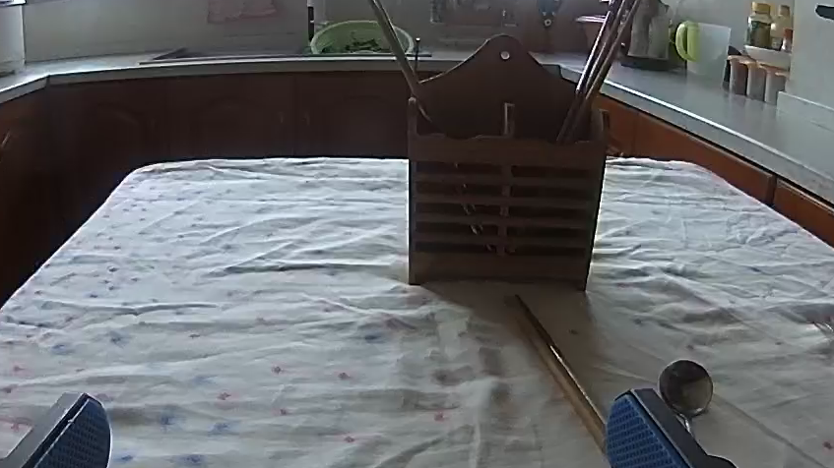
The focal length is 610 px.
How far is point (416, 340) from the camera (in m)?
0.380
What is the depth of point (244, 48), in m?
2.023
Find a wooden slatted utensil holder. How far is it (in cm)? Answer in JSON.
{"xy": [498, 206], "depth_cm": 43.4}
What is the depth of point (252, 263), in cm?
48.9
